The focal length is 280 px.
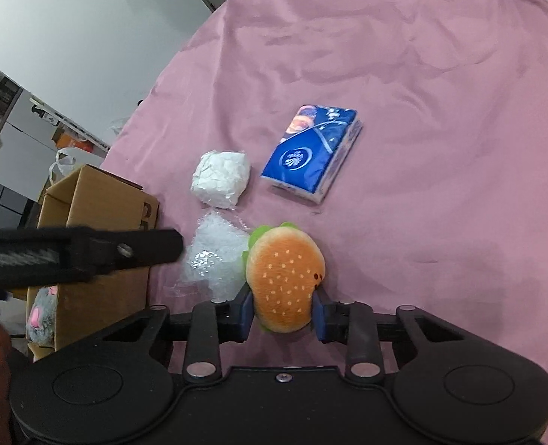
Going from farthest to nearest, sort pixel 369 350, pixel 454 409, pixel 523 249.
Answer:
pixel 523 249
pixel 369 350
pixel 454 409

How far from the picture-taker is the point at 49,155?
68.90 inches

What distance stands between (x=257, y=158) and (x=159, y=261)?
0.132 meters

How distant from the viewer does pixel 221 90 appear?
0.927 feet

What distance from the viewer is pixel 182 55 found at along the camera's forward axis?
0.376 m

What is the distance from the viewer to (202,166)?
0.217m

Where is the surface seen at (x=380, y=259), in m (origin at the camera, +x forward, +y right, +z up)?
(0.153, 0.062, -0.021)

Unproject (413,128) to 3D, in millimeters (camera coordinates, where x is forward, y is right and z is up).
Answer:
(169, 96, 65)

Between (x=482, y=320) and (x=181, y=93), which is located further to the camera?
(x=181, y=93)

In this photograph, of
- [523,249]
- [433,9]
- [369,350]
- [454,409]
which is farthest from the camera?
[433,9]

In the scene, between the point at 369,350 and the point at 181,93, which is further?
the point at 181,93

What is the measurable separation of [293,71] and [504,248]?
0.760 ft

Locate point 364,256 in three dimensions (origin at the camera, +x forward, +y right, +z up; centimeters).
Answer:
(15.9, 5.3, -2.0)

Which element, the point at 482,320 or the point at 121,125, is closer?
the point at 482,320

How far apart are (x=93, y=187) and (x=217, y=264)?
13.8 centimetres

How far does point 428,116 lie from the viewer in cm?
16.6

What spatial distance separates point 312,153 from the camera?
0.602 ft

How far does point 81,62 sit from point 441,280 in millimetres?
1401

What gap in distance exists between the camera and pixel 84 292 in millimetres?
189

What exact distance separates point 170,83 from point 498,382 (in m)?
0.452

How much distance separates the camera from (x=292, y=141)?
198 mm

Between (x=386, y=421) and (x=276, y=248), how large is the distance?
0.318ft

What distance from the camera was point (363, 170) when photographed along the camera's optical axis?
178 millimetres
